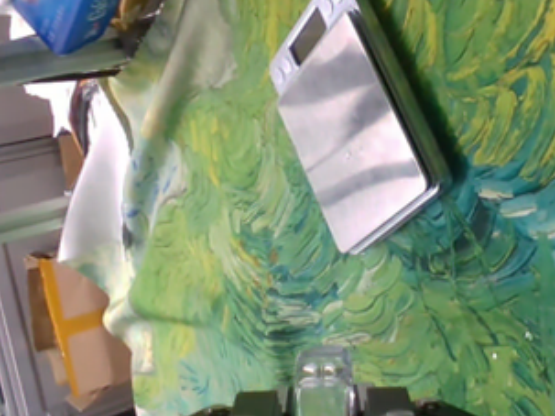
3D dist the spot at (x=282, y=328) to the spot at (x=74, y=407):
167.0 centimetres.
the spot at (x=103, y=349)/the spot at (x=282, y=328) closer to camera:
The spot at (x=282, y=328).
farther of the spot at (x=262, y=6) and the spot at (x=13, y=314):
The spot at (x=13, y=314).
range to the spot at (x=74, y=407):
212.6 centimetres.
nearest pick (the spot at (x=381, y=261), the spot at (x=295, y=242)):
The spot at (x=381, y=261).
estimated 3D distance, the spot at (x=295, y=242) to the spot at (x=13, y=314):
161.7 centimetres.
